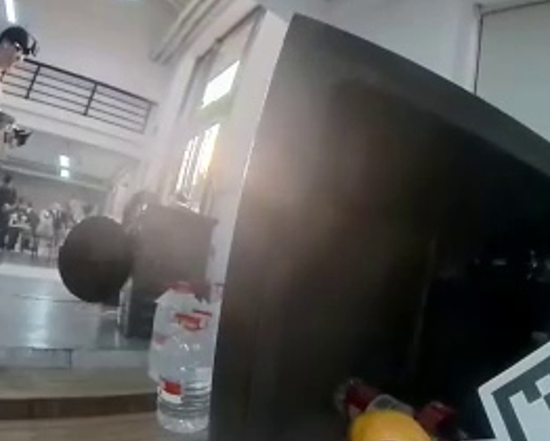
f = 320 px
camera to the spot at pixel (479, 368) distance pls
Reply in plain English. The distance between the lens and the spot at pixel (479, 368) is 13.5 in.
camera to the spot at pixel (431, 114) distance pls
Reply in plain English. The distance between the lens and the spot at pixel (431, 114) is 8.2 in.
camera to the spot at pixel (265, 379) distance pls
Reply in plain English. The distance between the lens and the spot at pixel (265, 379) is 6.7 in.
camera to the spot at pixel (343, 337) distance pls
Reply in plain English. The distance between the lens and the spot at pixel (343, 337) is 19.5 in.
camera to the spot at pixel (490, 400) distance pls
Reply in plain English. The distance between the lens and the spot at pixel (490, 400) is 4.7 in.
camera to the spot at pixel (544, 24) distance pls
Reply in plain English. The distance between the lens and the spot at pixel (544, 24) is 49.9 in.
